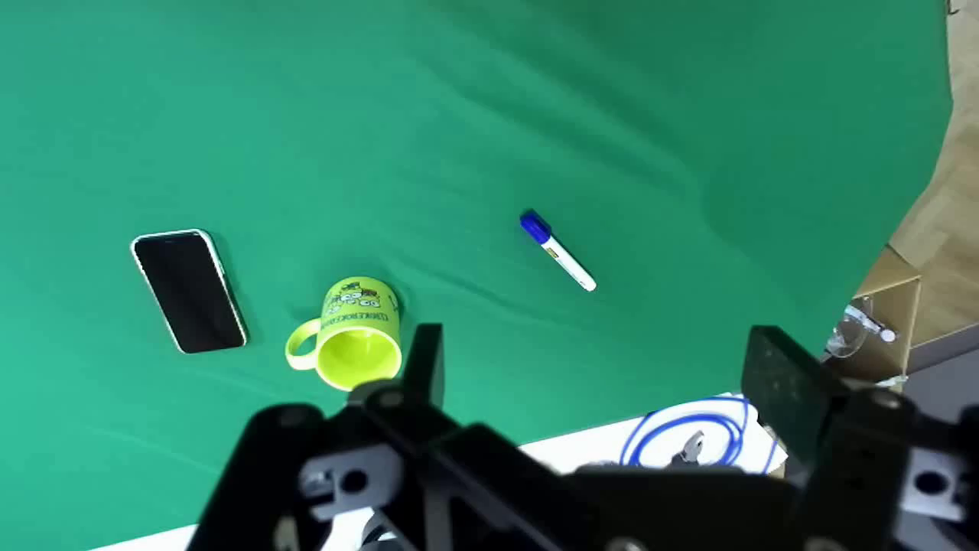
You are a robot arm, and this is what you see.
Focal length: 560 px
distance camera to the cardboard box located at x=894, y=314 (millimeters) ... 1370
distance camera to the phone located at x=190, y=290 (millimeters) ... 595
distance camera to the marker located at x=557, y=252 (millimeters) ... 639
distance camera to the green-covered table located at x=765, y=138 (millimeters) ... 627
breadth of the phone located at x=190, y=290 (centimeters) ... 8
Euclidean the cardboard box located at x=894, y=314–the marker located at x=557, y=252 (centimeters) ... 117
